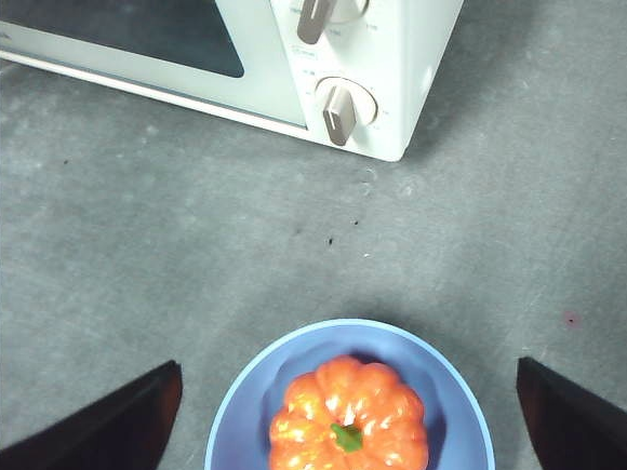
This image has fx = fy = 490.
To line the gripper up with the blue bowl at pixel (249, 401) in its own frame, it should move 5.3 cm to the left and 9.1 cm down.
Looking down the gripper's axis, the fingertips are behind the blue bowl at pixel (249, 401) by 10.7 cm.
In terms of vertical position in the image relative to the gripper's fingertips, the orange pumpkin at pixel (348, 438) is further down.
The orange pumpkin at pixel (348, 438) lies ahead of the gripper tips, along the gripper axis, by 7.4 cm.
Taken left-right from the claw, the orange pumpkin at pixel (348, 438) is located 0.1 cm to the left.
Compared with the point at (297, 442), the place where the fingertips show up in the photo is higher.
